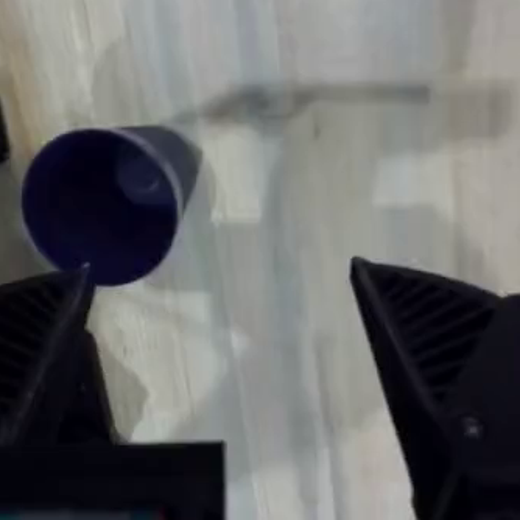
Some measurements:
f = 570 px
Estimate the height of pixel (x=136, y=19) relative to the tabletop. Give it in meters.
0.000 m
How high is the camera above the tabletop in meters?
0.347 m
